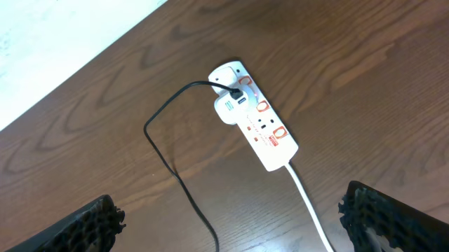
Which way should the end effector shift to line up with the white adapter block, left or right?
Right, judging by the image.
